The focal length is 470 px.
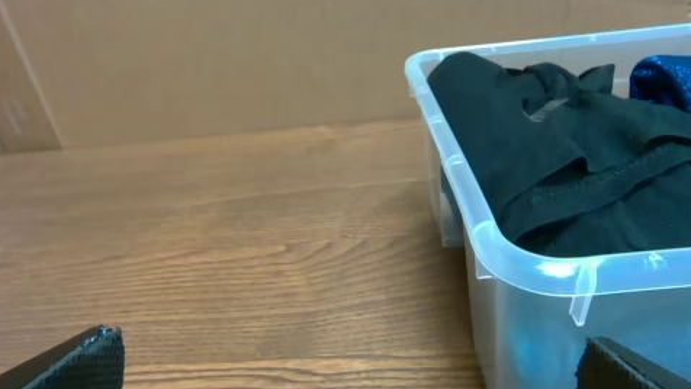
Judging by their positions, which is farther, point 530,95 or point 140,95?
point 140,95

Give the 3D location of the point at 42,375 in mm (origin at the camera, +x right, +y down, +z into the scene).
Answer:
(-46, 28, 72)

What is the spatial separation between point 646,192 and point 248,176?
40.8 centimetres

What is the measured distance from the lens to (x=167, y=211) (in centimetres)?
48.3

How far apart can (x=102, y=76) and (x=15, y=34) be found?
111 mm

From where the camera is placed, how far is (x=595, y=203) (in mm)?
197

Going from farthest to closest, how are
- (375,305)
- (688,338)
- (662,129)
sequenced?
1. (375,305)
2. (662,129)
3. (688,338)

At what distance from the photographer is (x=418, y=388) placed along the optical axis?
0.278 m

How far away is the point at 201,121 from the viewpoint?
2.082ft

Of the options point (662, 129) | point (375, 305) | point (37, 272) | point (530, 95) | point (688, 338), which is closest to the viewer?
point (688, 338)

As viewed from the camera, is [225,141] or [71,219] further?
[225,141]

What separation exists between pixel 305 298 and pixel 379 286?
5.6 centimetres

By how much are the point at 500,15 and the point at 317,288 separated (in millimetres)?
400

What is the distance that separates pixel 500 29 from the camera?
1.844 feet

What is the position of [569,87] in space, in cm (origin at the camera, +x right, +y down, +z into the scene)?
(14.2, -6.7, 29.4)

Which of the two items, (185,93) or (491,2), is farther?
(185,93)

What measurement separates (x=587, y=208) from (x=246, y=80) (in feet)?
1.613

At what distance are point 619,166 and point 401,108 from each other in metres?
0.422

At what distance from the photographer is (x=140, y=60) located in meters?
0.595

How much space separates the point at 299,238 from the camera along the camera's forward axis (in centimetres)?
41.8

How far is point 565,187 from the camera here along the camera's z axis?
0.672ft

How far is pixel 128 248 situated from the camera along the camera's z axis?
434mm

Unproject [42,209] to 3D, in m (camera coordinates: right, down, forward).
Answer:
(-0.332, 0.017, 0.517)
